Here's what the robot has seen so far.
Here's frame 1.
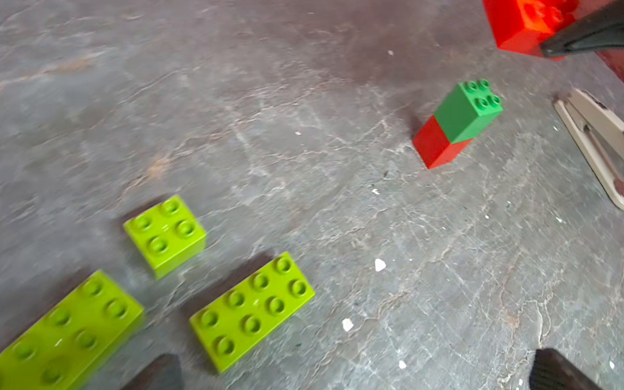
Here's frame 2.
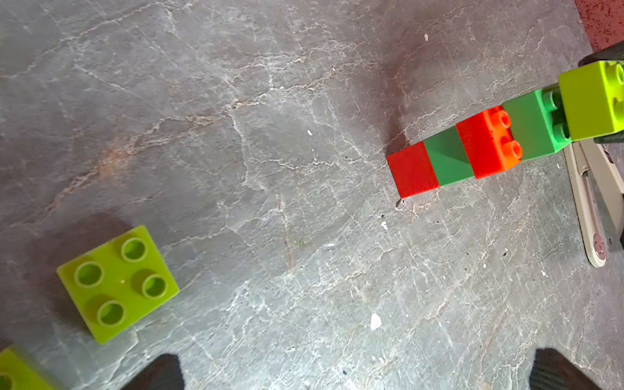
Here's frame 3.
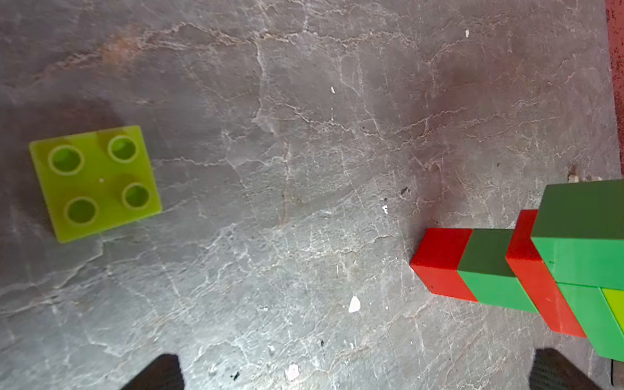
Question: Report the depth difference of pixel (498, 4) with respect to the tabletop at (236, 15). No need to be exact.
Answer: 15 centimeters

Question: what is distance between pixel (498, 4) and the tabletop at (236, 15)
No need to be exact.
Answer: 29 centimeters

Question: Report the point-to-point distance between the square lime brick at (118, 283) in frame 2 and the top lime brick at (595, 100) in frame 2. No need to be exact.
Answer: 22 centimeters

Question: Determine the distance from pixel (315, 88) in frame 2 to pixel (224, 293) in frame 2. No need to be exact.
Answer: 13 centimeters

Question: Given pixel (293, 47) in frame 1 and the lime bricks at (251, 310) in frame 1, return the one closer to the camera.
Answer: the lime bricks at (251, 310) in frame 1

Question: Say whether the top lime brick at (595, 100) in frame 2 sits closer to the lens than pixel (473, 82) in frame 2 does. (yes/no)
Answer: yes

